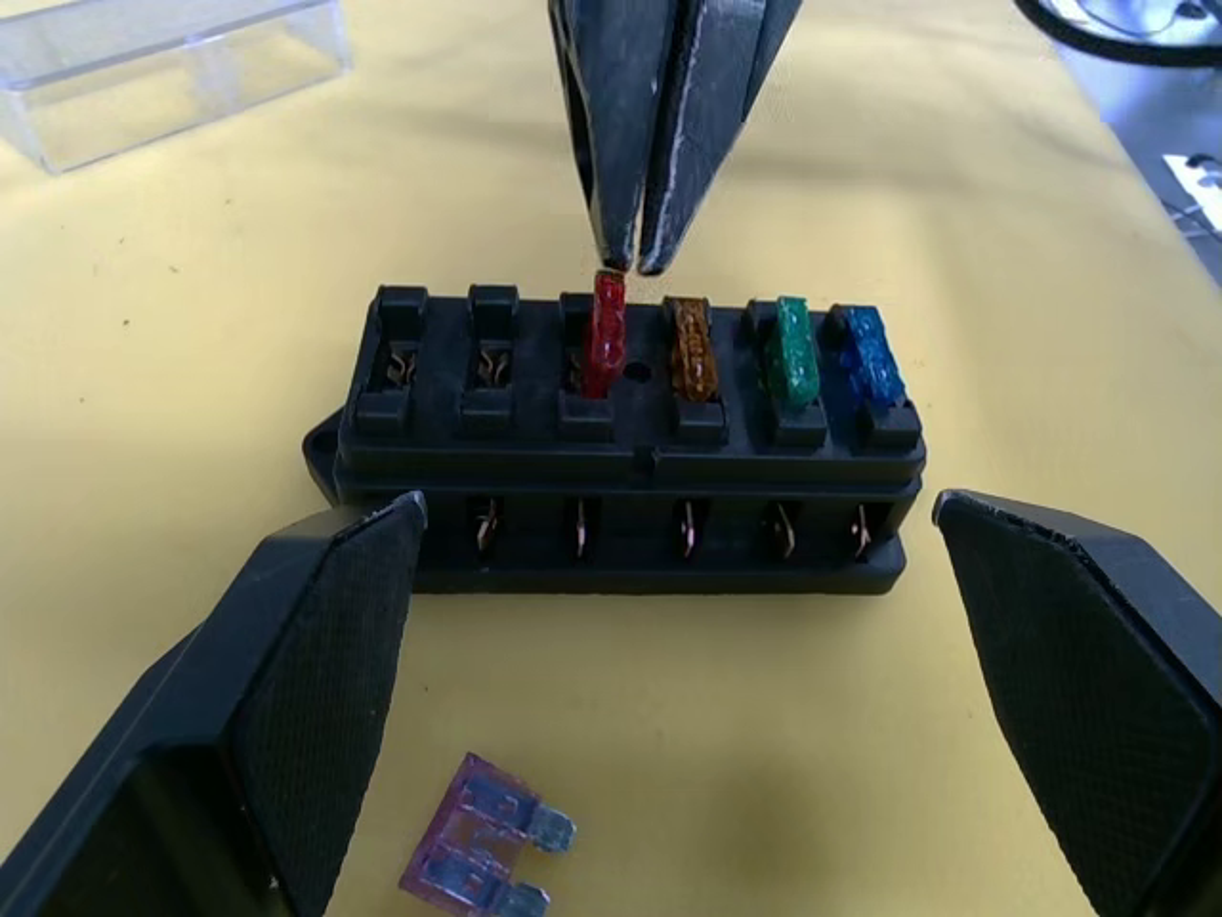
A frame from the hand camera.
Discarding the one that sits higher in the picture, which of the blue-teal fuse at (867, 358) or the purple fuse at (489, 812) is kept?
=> the purple fuse
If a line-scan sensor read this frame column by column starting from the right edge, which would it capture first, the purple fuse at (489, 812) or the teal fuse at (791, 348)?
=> the teal fuse
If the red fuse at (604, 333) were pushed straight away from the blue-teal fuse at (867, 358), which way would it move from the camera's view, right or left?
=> left
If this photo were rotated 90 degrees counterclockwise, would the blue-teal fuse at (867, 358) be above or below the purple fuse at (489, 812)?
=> above
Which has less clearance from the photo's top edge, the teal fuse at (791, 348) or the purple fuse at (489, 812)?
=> the teal fuse
